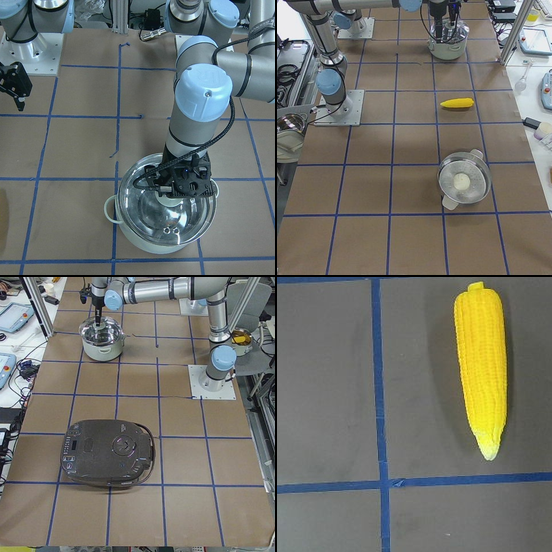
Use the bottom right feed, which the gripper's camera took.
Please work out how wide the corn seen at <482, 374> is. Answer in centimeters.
~4.8 cm
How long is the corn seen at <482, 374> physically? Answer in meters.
~0.189 m
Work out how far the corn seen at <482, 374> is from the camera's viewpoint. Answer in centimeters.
~44.7 cm
